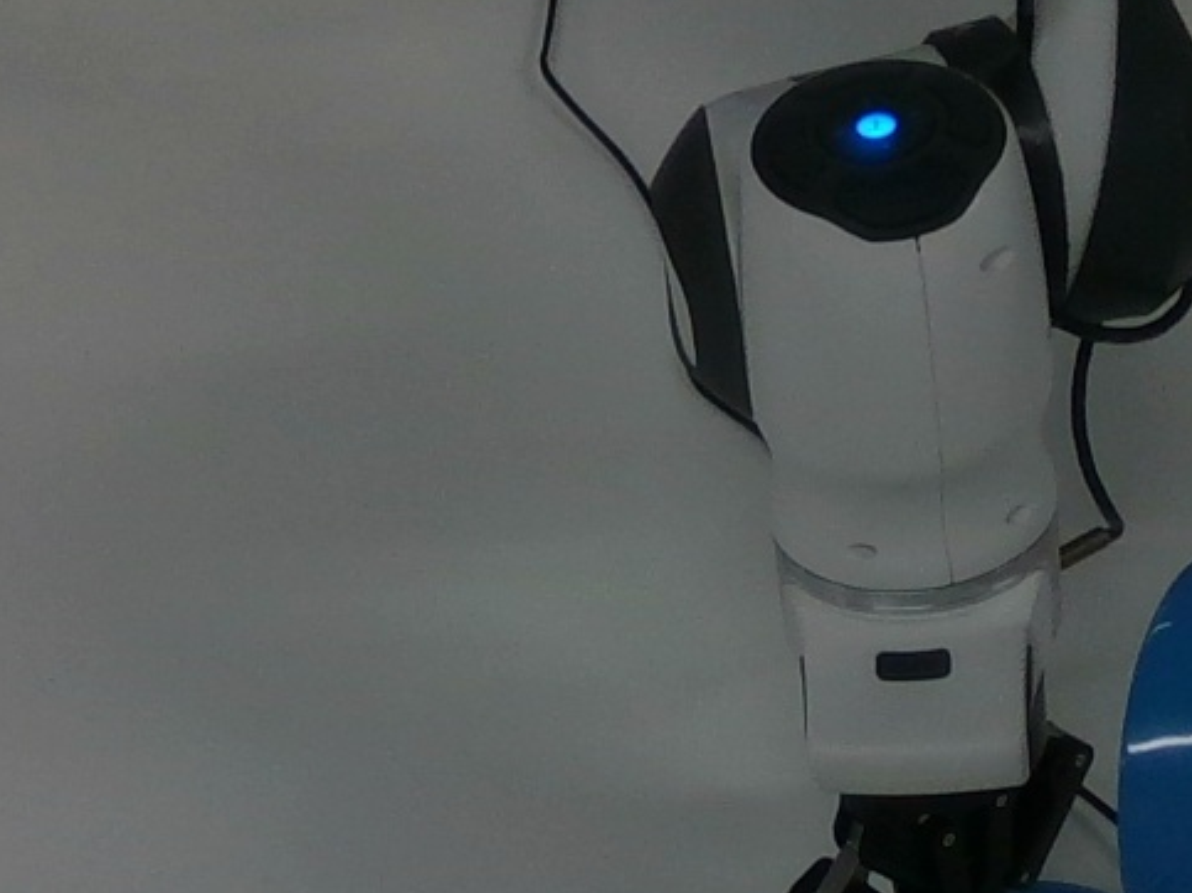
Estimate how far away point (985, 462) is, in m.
0.624
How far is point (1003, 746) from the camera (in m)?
0.628
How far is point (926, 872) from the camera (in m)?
0.757
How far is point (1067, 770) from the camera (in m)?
0.779
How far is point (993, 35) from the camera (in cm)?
68.9
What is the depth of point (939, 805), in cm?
71.2
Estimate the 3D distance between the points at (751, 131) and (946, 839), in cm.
25.8
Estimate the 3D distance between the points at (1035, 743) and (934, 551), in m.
0.110
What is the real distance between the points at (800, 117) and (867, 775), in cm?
18.8
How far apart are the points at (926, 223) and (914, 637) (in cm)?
13.0
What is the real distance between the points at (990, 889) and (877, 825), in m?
0.078
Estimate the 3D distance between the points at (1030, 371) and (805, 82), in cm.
10.3
